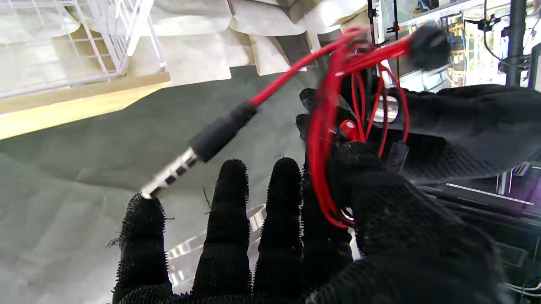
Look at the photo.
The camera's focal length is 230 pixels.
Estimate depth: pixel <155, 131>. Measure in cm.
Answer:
roughly 63.1 centimeters
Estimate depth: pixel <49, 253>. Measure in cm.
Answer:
roughly 51.3 centimeters
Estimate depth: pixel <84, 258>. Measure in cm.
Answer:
roughly 54.6 centimeters
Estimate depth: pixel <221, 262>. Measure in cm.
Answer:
roughly 8.9 centimeters
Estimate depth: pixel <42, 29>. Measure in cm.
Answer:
roughly 50.7 centimeters
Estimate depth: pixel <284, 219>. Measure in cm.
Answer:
roughly 11.3 centimeters
